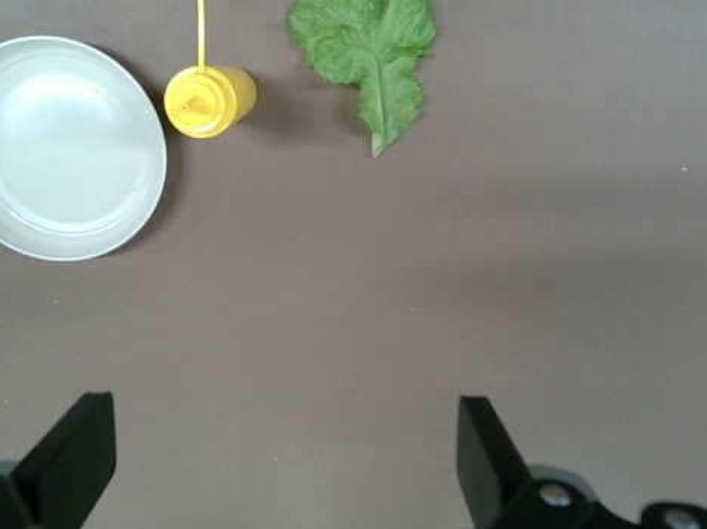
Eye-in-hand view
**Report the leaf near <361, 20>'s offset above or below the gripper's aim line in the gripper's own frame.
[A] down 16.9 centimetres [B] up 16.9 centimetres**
[B] up 16.9 centimetres

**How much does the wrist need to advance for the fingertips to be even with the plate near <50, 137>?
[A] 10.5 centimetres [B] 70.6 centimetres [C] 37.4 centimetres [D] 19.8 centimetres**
[C] 37.4 centimetres

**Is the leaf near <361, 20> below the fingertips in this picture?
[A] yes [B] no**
[B] no

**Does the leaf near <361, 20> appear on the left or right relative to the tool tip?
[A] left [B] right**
[B] right

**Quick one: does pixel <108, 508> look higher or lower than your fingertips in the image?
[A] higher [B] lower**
[B] lower

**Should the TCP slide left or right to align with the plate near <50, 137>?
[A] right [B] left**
[B] left

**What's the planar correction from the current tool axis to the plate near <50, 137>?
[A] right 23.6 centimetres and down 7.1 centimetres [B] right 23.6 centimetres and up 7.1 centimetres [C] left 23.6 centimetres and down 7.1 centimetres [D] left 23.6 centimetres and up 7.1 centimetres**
[D] left 23.6 centimetres and up 7.1 centimetres

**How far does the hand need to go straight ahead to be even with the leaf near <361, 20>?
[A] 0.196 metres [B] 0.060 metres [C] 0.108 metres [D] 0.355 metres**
[D] 0.355 metres

